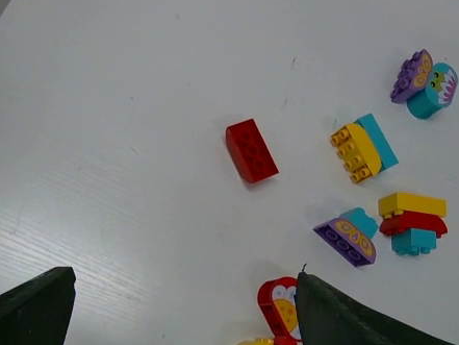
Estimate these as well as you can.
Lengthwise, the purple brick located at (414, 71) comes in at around 0.068 m.
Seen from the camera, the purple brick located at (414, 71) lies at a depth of 0.479 m.
